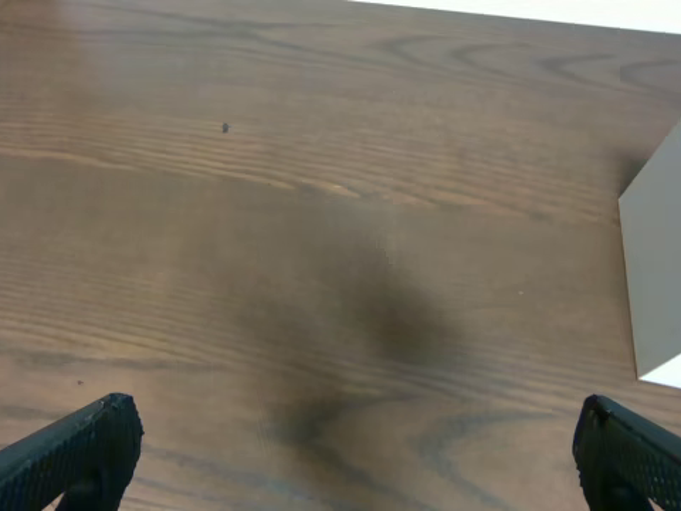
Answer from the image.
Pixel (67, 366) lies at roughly 13.8 inches from the camera.
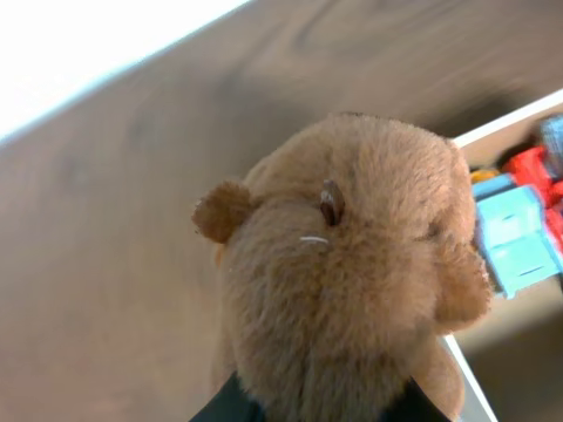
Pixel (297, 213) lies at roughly 3.2 inches from the camera.
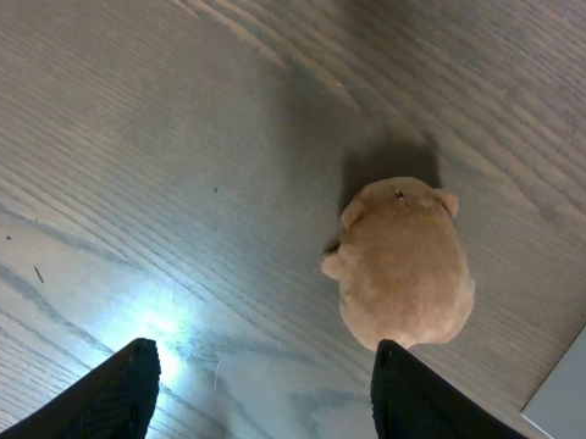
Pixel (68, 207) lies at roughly 11.0 inches from the camera.
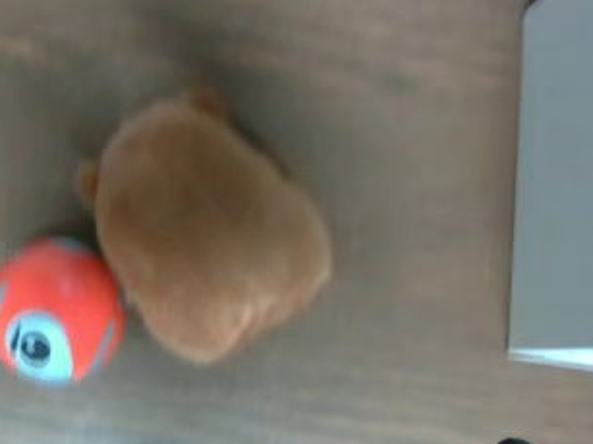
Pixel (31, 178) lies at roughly 11.4 inches from the camera.
